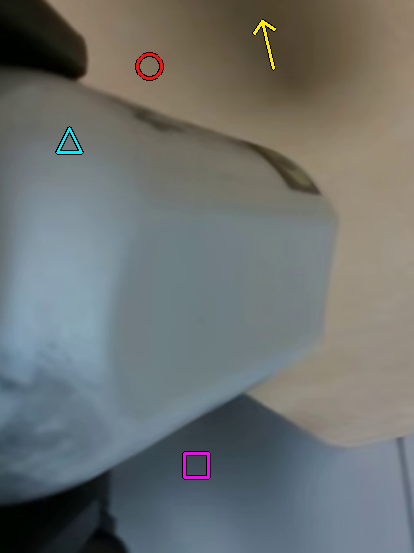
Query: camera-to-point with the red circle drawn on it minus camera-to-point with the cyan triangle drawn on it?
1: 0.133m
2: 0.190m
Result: 2
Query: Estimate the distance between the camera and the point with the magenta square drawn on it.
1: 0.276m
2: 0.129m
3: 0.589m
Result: 3
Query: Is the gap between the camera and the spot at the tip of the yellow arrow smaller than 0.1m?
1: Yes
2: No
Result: 2
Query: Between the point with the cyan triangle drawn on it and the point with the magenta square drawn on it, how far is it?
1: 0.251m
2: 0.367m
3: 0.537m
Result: 3
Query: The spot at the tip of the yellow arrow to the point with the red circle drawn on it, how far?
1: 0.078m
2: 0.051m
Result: 2
